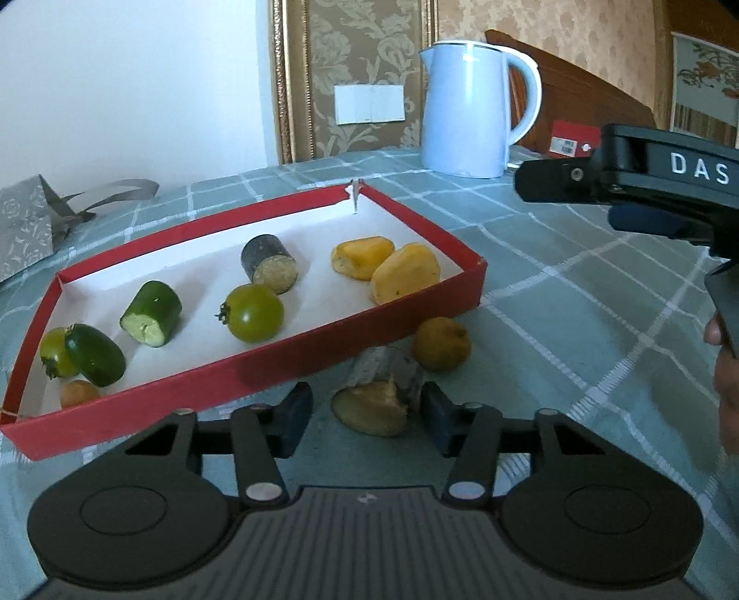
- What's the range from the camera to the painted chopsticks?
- I can't spot any painted chopsticks.
- Give a pixel on a round yellow fruit, and its distance along the optical axis in m.
- (440, 344), 0.171 metres
- At which pixel can you see the blue kettle, and how far away, in m?
- (470, 106), 0.459 metres
- Give the pixel coordinates of a green tomato.
- (253, 313)
